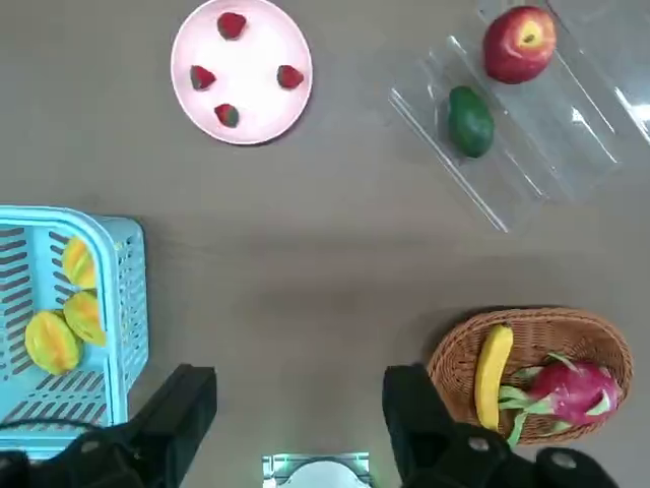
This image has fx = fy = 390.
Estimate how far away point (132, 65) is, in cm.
56.4
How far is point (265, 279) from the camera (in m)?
0.65
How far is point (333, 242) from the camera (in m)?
0.64
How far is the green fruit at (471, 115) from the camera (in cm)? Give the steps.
Actual span ≈ 8.8 cm
Opposite edges: (471, 89), (471, 157)
Span in the image = 157 − 89 = 68 px
Depth = focal length × actual span / span in the image = 390 × 8.8 / 68 = 50.5 cm
